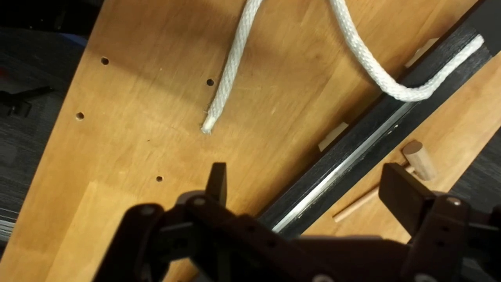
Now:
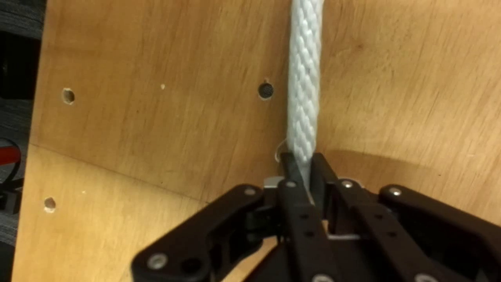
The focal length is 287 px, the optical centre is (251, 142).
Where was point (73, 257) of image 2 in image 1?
[90, 147]
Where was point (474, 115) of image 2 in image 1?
[286, 110]
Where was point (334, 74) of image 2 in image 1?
[240, 83]
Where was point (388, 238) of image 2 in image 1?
on the gripper
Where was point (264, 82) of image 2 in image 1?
[210, 79]
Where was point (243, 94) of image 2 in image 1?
[199, 82]
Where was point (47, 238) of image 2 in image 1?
[74, 135]
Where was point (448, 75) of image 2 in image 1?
[280, 93]
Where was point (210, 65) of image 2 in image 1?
[186, 65]
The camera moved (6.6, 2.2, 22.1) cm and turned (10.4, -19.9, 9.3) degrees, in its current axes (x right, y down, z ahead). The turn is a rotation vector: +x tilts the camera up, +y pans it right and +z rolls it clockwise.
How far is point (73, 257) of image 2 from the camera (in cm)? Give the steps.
Match in image 1: (90, 147)
Lens distortion: small
Corrected for the turn = (90, 147) rotated by (-10.4, 19.9, -9.3) degrees = (208, 213)
Shift in x = 208 - 73 = 135 px
Pixels from centre = 208 - 251 = -43 px
Depth = (focal length × move right - pixels from centre × move ahead) / shift = (287 × 6.6 - (-43) × 22.1) / 135 = (1894.2 - (-950.3)) / 135 = 2844.5 / 135 = 21.1 cm
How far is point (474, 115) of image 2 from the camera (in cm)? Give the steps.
Match in image 1: (286, 110)
Lens distortion: small
Corrected for the turn = (286, 110) rotated by (-10.4, 19.9, -9.3) degrees = (393, 147)
Shift in x = 393 - 474 = -81 px
Pixels from centre = 393 - 251 = 142 px
Depth = (focal length × move right - pixels from centre × move ahead) / shift = (287 × 6.6 - 142 × 22.1) / (-81) = (1894.2 - 3138.2) / (-81) = -1244 / (-81) = 15.4 cm
